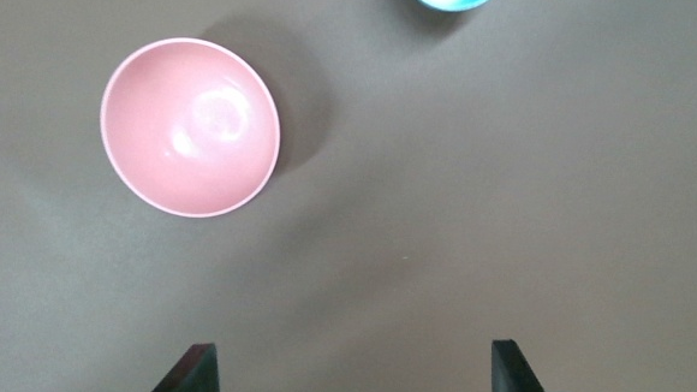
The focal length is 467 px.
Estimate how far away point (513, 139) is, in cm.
39.5
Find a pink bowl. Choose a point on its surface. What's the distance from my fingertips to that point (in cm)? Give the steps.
Where the fingertips would meet: pixel (356, 346), depth ≈ 16.4 cm
Pink bowl: pixel (191, 125), depth ≈ 38.9 cm
Forward = object depth - fingertip depth = 38.9 - 16.4 = 22.5 cm
Right of the fingertips ≈ -15.3 cm
Down from the fingertips ≈ -10.3 cm
Total distance = √(forward² + right² + down²) = √(22.5² + (-15.3)² + (-10.3)²) = 29.1 cm
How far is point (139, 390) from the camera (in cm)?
45.8
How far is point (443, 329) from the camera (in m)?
0.437
